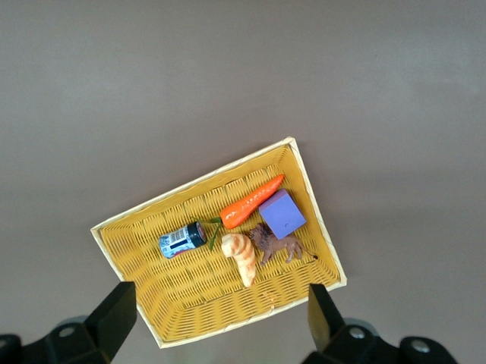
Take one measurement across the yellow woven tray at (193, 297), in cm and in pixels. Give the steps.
True size ≈ 28.7 cm
Edge pixels: (191, 182), (251, 322)
Size in the image = sqrt((251 - 191)^2 + (322 - 182)^2) = 152 px
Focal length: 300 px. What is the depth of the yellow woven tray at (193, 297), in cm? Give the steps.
Distance from the camera = focal length * true size / size in the image = 300 * 28.7 / 152 = 56.6 cm
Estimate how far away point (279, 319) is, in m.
0.618
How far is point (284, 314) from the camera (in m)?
0.615
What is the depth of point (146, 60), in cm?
51.5
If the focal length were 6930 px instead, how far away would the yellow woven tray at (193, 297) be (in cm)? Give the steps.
Distance from the camera = focal length * true size / size in the image = 6930 * 28.7 / 152 = 1308.5 cm
